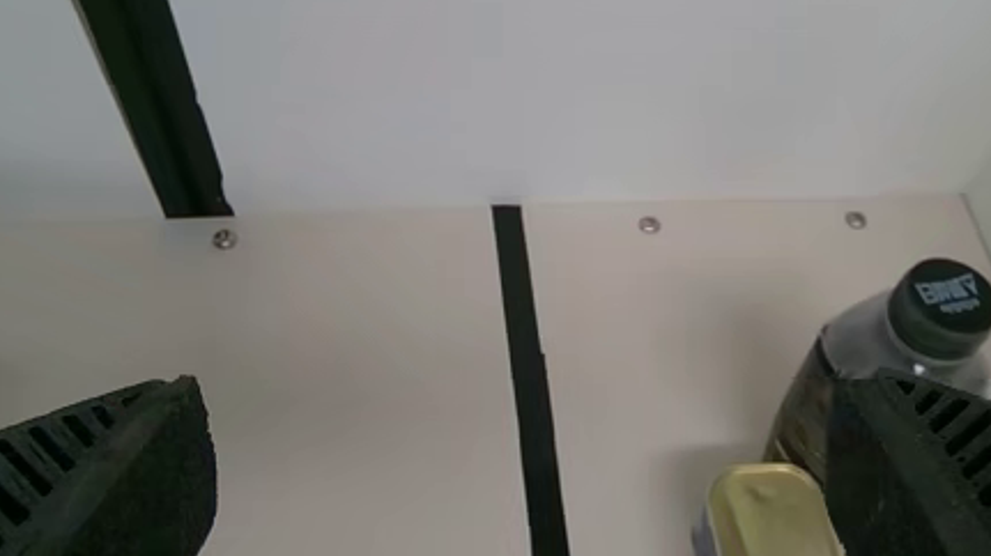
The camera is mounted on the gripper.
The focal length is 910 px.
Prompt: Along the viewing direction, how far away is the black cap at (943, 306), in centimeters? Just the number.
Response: 35.0

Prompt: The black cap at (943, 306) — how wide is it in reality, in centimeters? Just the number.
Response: 3.8

